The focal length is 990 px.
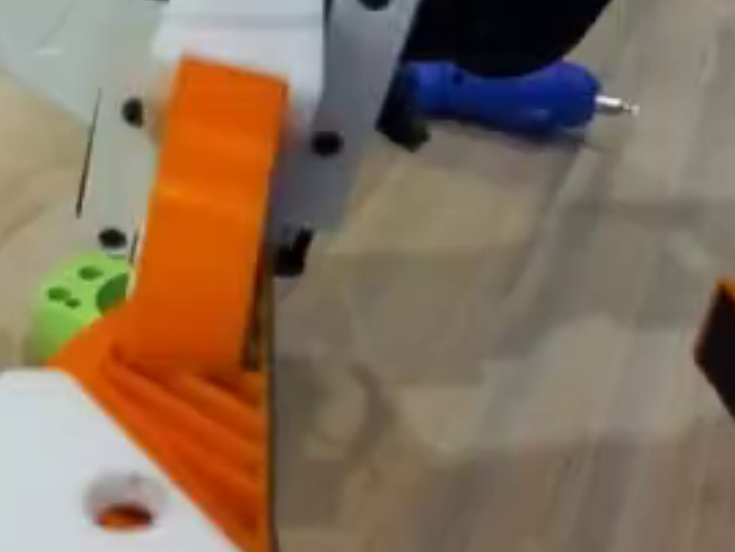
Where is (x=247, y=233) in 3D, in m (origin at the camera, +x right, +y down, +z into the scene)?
(-0.019, -0.007, 0.156)

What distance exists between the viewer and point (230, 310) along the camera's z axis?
0.155m

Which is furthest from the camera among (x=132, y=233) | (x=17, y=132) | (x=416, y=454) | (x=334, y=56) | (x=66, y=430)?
(x=17, y=132)

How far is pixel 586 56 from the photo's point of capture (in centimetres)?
71.2

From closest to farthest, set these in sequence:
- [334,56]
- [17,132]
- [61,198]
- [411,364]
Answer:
[334,56]
[411,364]
[61,198]
[17,132]

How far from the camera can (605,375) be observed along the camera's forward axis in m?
0.440

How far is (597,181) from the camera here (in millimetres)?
573

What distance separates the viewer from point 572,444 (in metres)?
0.405

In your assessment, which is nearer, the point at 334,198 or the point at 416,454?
the point at 334,198

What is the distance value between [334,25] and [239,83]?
2.31 inches

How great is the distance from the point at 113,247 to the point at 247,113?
102mm

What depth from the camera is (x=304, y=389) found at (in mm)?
409

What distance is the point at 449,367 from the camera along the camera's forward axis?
0.432m

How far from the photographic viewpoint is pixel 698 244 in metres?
0.533

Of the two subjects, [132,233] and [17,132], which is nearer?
[132,233]

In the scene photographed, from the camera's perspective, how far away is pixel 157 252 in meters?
0.154

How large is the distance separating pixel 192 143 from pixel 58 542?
2.64 inches

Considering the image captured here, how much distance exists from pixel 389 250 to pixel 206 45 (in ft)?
1.056

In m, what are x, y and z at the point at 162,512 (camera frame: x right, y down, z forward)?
(-0.026, 0.030, 0.126)

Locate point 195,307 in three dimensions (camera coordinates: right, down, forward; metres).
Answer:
(-0.027, 0.005, 0.154)

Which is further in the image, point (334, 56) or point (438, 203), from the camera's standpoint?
point (438, 203)

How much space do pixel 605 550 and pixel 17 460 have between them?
0.276 meters

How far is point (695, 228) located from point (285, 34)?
1.310 feet
